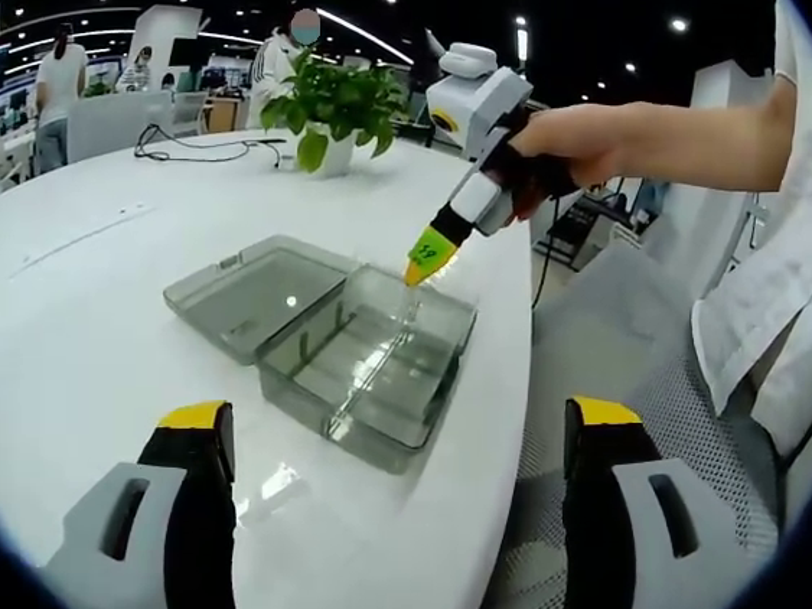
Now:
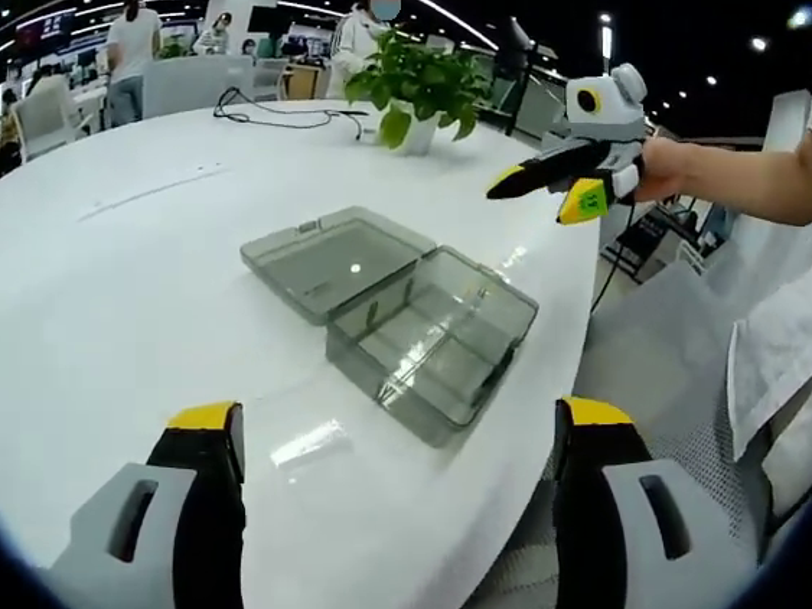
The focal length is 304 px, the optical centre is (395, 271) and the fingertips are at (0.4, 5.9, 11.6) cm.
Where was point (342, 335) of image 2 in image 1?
[275, 372]
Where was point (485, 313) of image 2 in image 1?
[422, 326]
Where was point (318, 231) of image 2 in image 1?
[239, 265]
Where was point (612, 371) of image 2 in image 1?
[566, 359]
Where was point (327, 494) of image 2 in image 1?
[294, 541]
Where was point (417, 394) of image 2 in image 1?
[365, 423]
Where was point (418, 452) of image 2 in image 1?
[377, 482]
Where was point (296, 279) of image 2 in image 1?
[220, 319]
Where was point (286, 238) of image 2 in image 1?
[208, 277]
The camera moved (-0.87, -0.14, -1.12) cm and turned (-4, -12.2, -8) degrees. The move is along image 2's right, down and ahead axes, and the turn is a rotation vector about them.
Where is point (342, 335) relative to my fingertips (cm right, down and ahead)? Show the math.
Match in image 1: (275, 372)
Lens distortion: small
Without the rotation = (275, 372) rotated by (4, 12.2, 8) degrees = (336, 332)
Disparity in x = 336 - 342 = -6 px, too small to triangulate
Depth by eye ≈ 18.8 cm
Right of the camera ≈ -3.4 cm
Down from the camera ≈ 4.1 cm
Offset = (right, down, depth) - fingertips = (-3.4, 4.1, 18.8) - (0.4, 5.9, 11.6) = (-3.8, -1.8, 7.2) cm
Between the fingers? no
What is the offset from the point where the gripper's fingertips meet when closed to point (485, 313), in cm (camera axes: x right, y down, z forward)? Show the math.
Match in image 1: (422, 326)
Lens distortion: small
Without the rotation = (422, 326) rotated by (4, 12.2, 8) degrees = (482, 314)
Disparity in x = 482 - 485 = -3 px, too small to triangulate
Depth by eye ≈ 29.4 cm
Right of the camera ≈ 9.0 cm
Down from the camera ≈ 4.3 cm
Offset = (right, down, depth) - fingertips = (9.0, 4.3, 29.4) - (0.4, 5.9, 11.6) = (8.6, -1.6, 17.8) cm
Between the fingers? no
